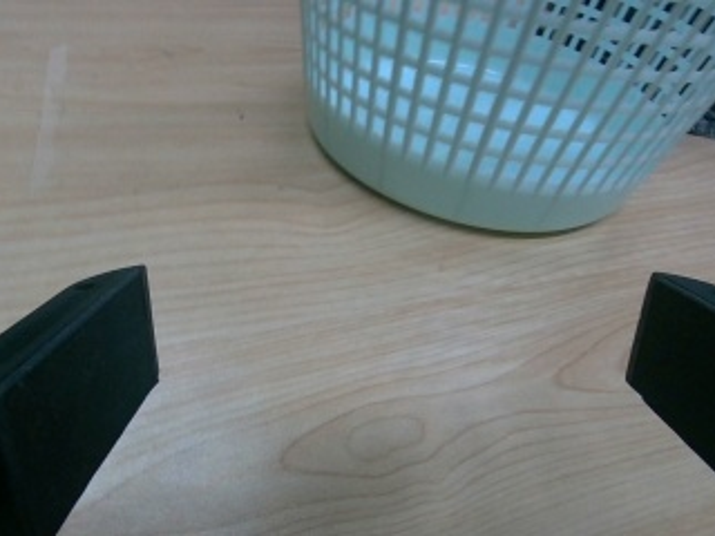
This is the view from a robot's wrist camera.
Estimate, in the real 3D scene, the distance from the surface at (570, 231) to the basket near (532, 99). About 0.085 m.
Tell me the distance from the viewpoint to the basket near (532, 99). About 0.169 m.
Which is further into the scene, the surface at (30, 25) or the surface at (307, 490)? The surface at (30, 25).
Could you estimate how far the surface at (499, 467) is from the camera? About 0.145 m.
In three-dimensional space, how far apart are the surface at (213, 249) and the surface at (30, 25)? About 0.247 m.
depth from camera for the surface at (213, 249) About 0.192 m.
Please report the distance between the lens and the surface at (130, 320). About 0.081 m.
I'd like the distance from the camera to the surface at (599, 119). About 0.177 m.
